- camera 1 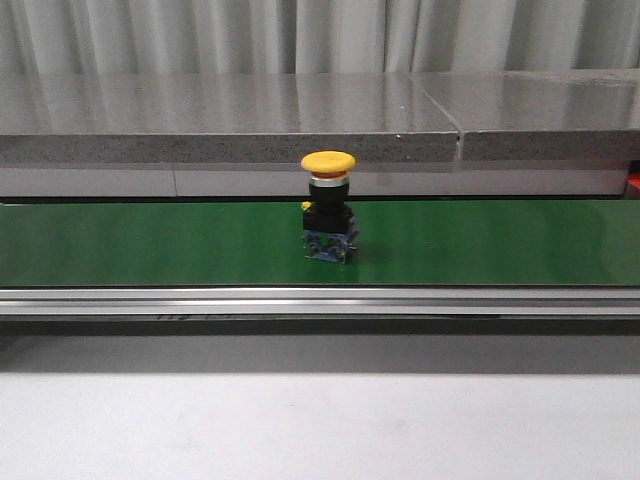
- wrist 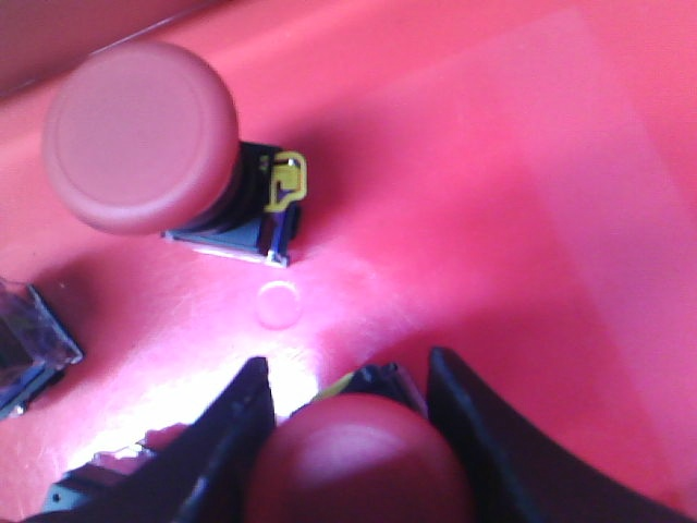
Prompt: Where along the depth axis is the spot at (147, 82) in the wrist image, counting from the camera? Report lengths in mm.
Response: 99

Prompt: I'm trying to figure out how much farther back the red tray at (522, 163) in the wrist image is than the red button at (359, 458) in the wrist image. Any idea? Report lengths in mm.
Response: 83

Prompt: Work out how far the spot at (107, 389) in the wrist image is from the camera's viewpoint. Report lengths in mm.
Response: 169

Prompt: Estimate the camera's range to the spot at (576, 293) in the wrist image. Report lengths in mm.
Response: 158

